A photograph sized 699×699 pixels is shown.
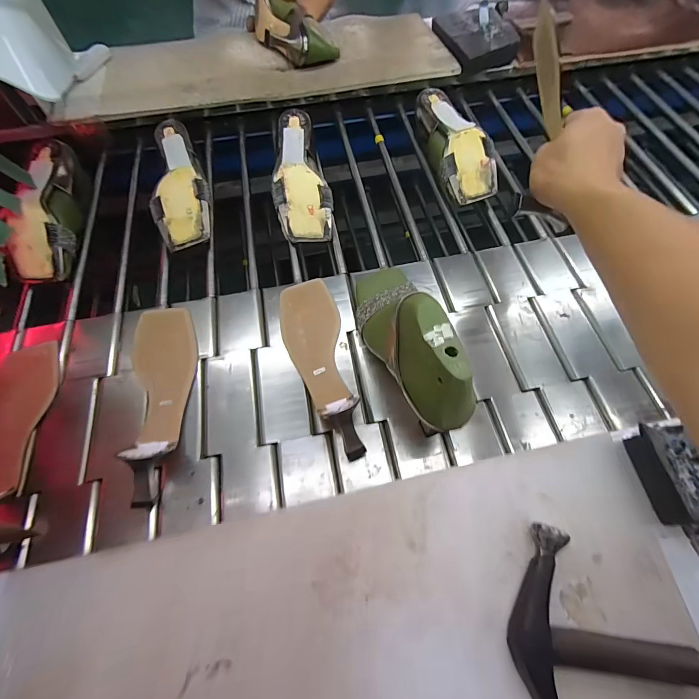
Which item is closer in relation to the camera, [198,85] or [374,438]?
[374,438]

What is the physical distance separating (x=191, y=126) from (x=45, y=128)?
23.7 centimetres

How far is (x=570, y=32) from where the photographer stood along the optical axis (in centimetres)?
73.1

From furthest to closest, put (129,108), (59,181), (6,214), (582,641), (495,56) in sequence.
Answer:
(495,56), (129,108), (59,181), (6,214), (582,641)

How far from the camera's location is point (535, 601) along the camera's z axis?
264mm

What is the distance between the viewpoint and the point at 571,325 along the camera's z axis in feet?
1.498

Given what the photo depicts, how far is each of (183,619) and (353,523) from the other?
0.156m

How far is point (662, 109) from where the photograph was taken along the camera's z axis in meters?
0.689

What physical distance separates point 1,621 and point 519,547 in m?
0.435

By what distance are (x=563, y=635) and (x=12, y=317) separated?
0.687 meters

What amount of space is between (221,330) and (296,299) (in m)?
0.110

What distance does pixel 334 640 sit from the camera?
269 millimetres

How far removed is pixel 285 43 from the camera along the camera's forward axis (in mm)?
638

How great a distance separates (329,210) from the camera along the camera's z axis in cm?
52.4

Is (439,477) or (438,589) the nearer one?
(438,589)

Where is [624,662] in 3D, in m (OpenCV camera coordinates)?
(0.201, 0.229, 0.251)

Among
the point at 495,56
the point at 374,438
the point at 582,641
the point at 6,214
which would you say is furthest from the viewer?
the point at 495,56

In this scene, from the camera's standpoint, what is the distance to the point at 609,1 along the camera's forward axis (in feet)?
2.657

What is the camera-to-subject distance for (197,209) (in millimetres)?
509

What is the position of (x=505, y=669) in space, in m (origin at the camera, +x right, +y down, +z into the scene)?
(0.119, 0.244, 0.261)

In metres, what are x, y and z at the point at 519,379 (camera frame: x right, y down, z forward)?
(0.210, 0.038, 0.429)

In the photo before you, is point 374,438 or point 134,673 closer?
point 134,673

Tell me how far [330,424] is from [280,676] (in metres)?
0.218
